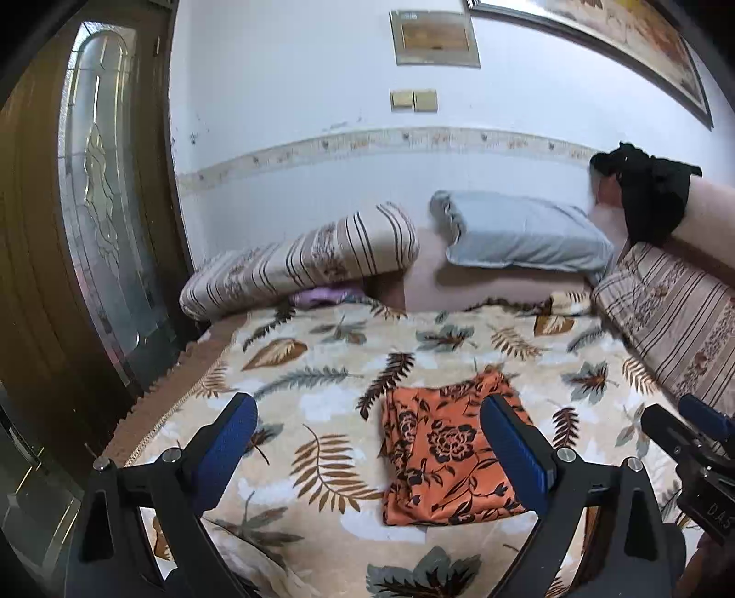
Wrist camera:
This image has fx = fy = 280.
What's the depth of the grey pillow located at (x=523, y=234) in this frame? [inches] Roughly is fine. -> about 27 in
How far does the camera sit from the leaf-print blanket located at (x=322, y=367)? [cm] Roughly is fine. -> about 62 cm
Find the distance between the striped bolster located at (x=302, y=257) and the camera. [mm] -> about 698 mm
